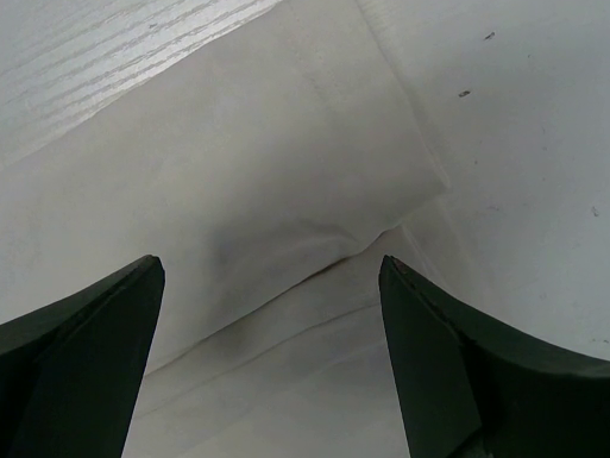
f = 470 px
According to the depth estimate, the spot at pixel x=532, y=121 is 180 millimeters from the camera.
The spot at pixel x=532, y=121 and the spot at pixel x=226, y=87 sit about 118 millimeters from each other.
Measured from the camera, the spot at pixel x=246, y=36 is 168 millimeters away.
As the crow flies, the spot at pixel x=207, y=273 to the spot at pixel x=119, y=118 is 70 millimeters.
